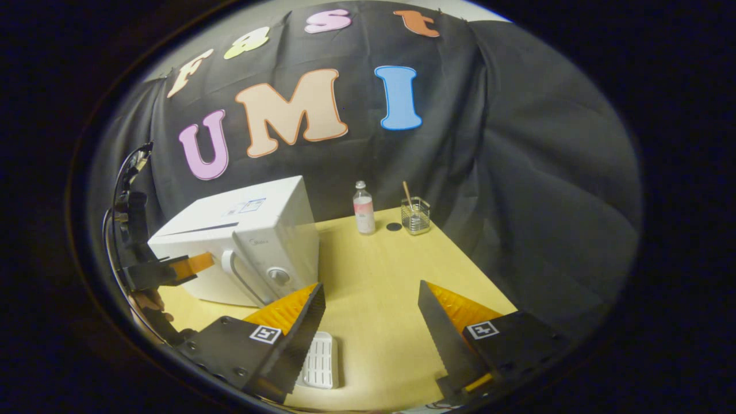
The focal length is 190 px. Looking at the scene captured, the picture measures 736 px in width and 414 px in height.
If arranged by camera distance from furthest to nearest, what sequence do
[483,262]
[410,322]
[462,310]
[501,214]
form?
[483,262] → [501,214] → [410,322] → [462,310]

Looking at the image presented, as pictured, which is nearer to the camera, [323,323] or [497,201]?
[323,323]

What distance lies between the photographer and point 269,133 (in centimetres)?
50.9

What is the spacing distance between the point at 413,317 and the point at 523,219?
23.99 inches

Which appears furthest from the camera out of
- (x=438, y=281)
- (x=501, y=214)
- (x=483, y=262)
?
(x=483, y=262)

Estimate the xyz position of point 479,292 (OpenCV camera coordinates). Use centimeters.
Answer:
(25.2, 20.6, 32.9)

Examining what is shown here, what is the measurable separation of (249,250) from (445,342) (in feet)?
0.999

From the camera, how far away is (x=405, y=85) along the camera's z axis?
499mm

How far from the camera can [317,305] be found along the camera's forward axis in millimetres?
117

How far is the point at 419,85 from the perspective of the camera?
504 millimetres

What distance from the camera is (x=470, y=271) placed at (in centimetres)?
39.5

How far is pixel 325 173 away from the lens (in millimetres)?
629

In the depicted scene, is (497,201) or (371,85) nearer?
(371,85)

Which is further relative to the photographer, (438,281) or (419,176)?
(419,176)

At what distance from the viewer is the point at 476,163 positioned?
0.697 meters

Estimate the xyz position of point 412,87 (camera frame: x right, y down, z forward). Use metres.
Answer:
(0.157, -0.507, 0.507)

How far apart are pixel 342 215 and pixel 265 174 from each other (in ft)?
1.144

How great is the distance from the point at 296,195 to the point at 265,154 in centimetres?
30.0

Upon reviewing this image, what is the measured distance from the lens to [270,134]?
513mm

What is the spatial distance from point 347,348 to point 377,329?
7.6 centimetres

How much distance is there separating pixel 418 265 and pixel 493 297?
0.220 meters

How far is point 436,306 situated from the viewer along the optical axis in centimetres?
10.0

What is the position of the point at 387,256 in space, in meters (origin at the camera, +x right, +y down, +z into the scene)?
(0.053, 0.139, 0.504)
